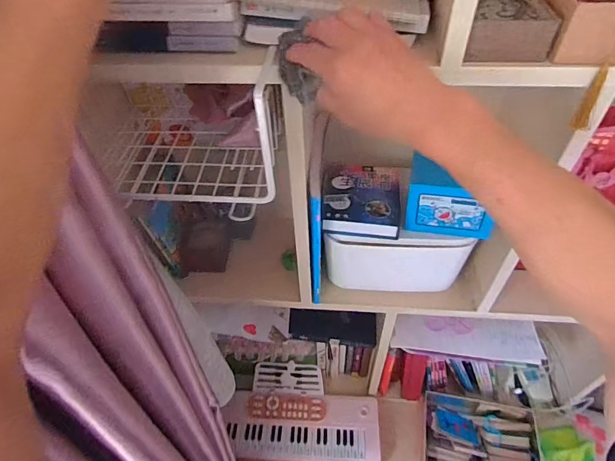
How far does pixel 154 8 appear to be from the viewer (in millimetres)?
383

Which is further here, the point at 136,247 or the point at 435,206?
the point at 435,206

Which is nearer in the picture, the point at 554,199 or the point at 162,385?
the point at 554,199

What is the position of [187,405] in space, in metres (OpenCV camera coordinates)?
(-0.166, 0.243, 0.560)

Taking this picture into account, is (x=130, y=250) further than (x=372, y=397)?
No

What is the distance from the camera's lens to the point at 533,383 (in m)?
1.015

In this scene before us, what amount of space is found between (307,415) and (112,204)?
32.04 inches

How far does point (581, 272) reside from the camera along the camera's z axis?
0.280 meters

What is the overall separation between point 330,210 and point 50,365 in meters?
0.390

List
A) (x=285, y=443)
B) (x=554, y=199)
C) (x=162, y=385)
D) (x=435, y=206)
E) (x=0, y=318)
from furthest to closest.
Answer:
1. (x=285, y=443)
2. (x=435, y=206)
3. (x=162, y=385)
4. (x=554, y=199)
5. (x=0, y=318)

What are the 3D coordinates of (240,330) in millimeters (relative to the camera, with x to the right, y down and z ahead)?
(-141, 211, 851)

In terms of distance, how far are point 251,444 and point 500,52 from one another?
949mm

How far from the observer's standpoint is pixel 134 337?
1.371ft

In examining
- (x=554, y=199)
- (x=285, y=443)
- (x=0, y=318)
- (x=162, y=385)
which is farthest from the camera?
(x=285, y=443)

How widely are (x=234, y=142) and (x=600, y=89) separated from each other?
0.395 m

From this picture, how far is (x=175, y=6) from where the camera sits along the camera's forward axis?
38.2cm

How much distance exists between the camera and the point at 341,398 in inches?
40.16

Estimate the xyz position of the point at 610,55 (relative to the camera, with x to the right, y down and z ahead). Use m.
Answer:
(0.266, -0.154, 0.356)

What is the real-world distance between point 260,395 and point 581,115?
91.1 cm

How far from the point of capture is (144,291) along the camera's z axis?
0.428 meters

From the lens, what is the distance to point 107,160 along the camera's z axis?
0.510 m

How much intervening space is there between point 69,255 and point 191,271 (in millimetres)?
439

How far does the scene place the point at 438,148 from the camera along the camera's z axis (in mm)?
308
